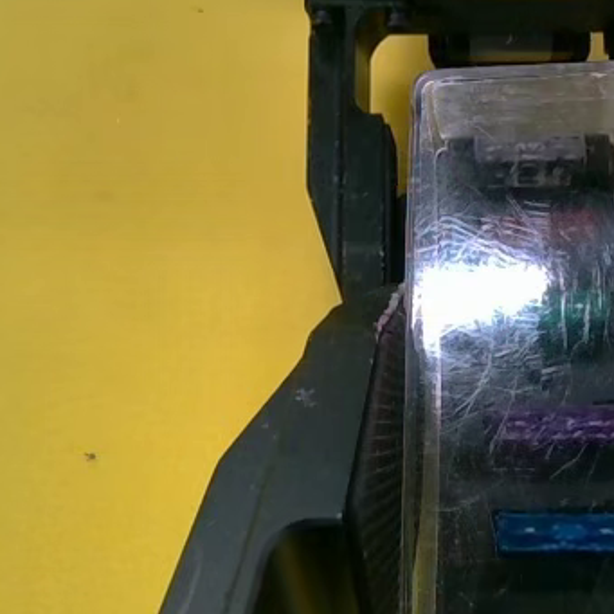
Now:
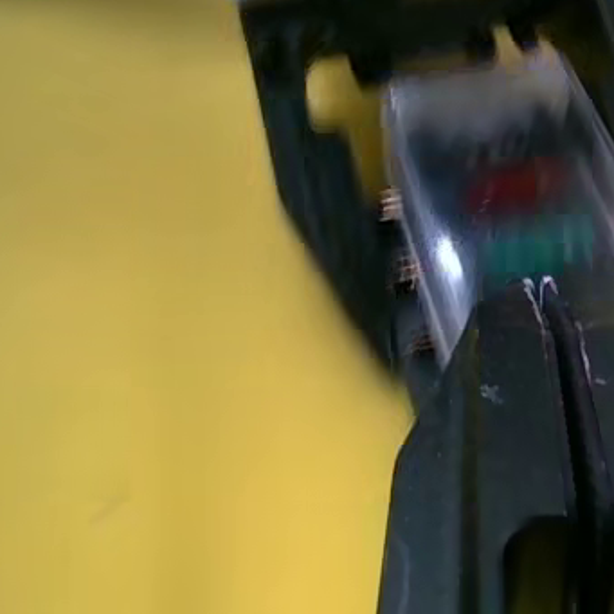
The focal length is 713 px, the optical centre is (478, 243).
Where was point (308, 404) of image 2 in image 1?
hidden
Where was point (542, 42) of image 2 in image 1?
out of view
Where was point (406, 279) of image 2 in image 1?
moved
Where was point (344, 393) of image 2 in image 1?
hidden
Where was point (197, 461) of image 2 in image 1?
[197, 457]
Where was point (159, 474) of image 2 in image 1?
[158, 463]
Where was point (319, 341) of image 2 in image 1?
hidden
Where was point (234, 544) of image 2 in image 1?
hidden
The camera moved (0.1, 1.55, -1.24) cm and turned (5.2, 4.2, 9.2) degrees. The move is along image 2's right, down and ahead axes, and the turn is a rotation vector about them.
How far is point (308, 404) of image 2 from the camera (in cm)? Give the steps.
In image 1: hidden, so can't triangulate
Depth ≈ 12.9 cm
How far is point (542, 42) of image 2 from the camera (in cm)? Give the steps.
In image 1: out of view, so can't triangulate
Depth ≈ 16.3 cm
